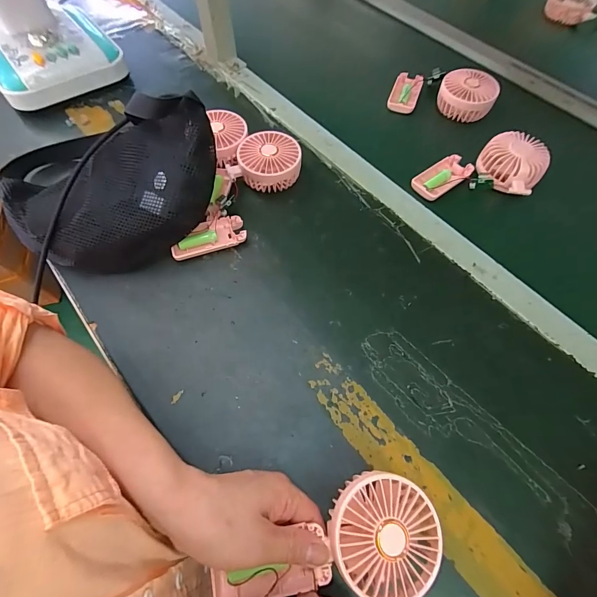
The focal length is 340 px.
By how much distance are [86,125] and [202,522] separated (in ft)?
2.002

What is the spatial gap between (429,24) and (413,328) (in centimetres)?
58.4

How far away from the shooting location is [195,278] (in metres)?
0.420

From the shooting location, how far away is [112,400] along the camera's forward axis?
27.7 centimetres

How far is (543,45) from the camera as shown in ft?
2.263

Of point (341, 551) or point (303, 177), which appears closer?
point (341, 551)

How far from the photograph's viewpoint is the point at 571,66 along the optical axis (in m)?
0.700

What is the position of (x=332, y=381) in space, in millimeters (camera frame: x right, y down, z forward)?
(36, 89, 363)

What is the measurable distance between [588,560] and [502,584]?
0.261 feet

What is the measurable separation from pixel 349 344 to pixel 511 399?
0.584ft

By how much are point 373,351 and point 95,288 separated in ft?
1.115

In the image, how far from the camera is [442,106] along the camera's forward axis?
529mm

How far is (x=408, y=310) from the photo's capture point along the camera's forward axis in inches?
15.70

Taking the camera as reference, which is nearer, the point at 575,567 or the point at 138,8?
the point at 575,567

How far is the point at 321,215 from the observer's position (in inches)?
18.26

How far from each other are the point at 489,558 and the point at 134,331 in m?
0.412

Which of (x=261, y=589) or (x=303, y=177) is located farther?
(x=303, y=177)

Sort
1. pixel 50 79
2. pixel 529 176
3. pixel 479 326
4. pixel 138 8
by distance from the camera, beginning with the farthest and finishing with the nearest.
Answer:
pixel 138 8, pixel 50 79, pixel 529 176, pixel 479 326

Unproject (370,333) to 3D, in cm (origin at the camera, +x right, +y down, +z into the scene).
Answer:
(8.3, 4.0, 38.7)

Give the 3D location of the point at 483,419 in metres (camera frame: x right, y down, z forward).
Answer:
(0.189, 0.124, 0.344)

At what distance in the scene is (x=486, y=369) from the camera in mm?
369

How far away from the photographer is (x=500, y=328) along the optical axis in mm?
387

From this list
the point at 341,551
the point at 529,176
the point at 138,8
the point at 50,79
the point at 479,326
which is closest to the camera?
the point at 341,551
